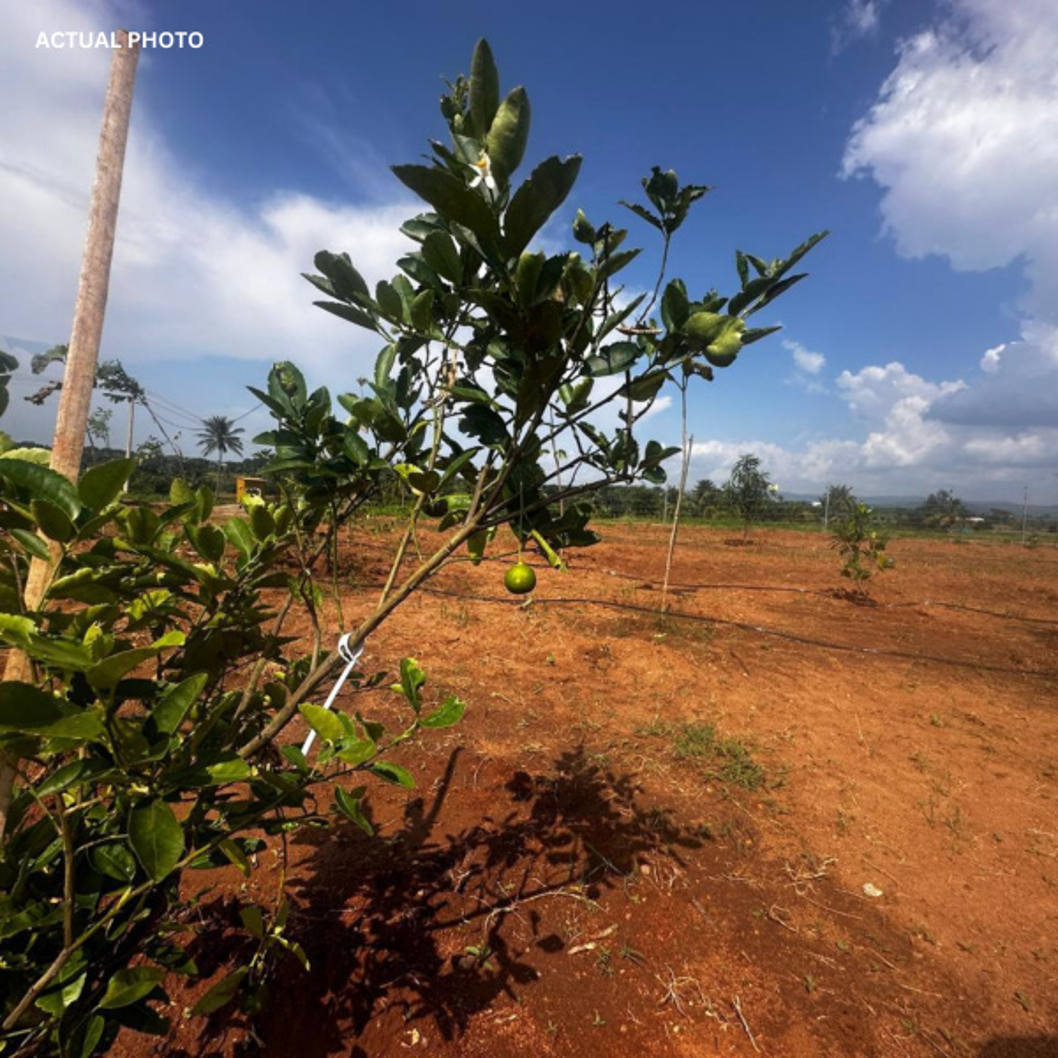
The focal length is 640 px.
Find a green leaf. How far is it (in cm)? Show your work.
Position in the image: (450, 198)
Edge pixels: (394, 166), (496, 230)
Apparent size = sqrt((496 - 394)^2 + (230 - 166)^2) = 120 px
True size: about 9.1 cm
Distance = focal length * true size / apparent size = 640 * 9.1 / 120 = 48.5 cm
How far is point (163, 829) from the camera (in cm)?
47.4
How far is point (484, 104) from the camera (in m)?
0.521
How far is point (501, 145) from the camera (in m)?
0.505
